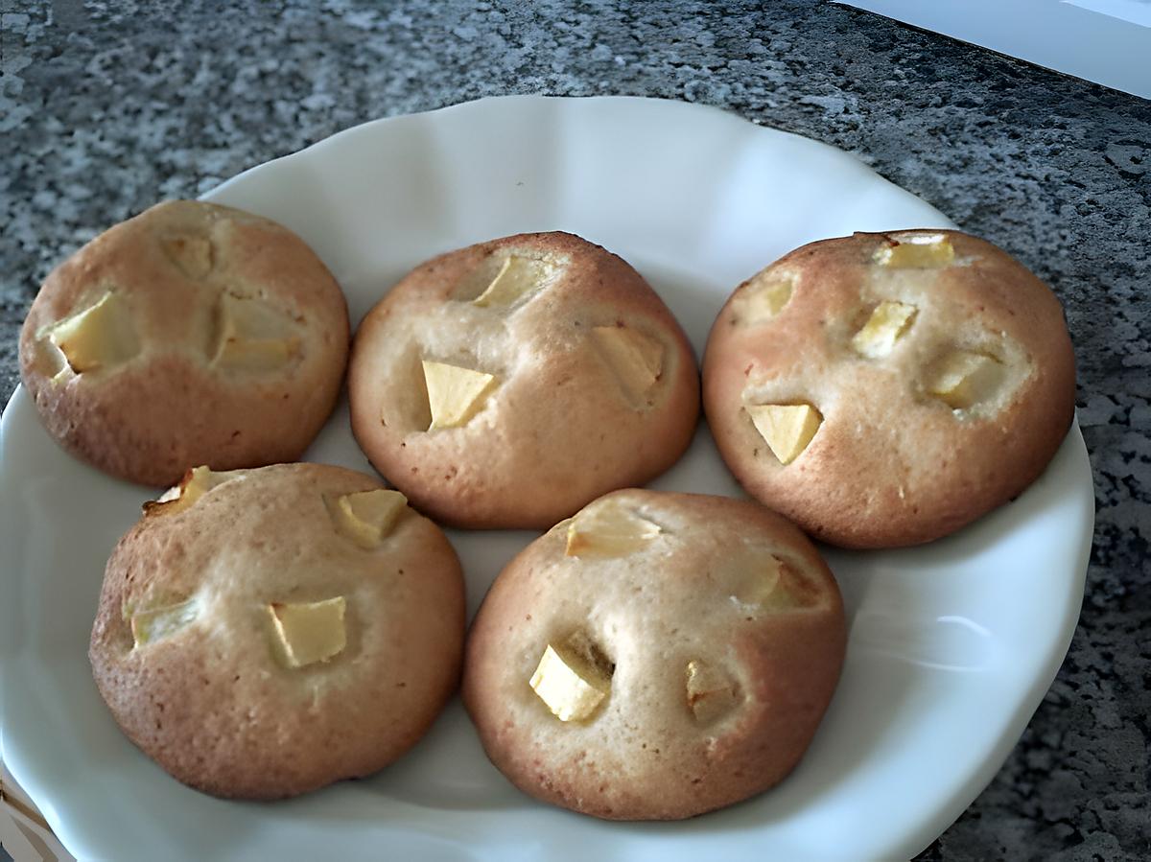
The cookie at x=656, y=656 is at a depth of 13 inches.
The estimated width of the cookie at x=656, y=656 is 3 inches.
